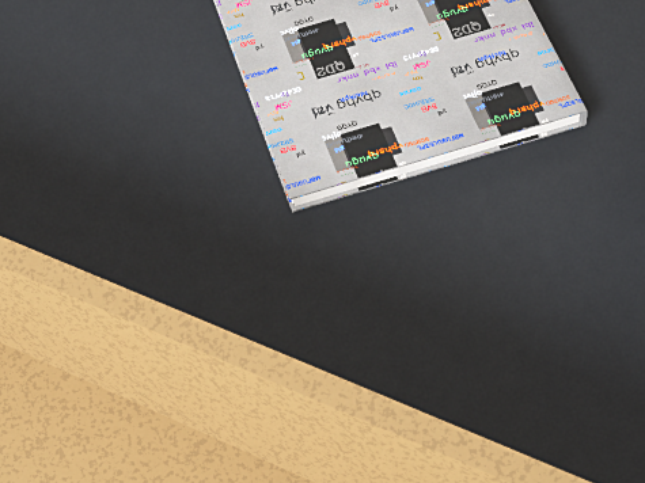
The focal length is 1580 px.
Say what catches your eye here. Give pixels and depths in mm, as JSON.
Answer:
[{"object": "book", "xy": [376, 34], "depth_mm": 706}]

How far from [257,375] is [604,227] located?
0.186 m

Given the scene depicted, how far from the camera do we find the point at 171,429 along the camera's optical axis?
61.3cm

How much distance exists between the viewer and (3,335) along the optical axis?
0.631 meters

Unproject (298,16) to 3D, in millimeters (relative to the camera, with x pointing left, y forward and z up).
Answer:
(11, 715, 102)

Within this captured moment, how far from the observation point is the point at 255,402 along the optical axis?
22.09 inches

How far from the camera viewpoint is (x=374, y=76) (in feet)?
2.273

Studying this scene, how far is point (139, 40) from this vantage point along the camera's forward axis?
0.728 metres

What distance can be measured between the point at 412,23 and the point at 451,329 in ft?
0.502

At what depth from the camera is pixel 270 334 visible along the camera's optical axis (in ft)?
2.089

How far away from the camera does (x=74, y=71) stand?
2.364 feet

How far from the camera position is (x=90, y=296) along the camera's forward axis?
22.18 inches

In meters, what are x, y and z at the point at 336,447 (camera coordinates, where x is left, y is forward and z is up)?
(-0.005, 0.559, -0.073)
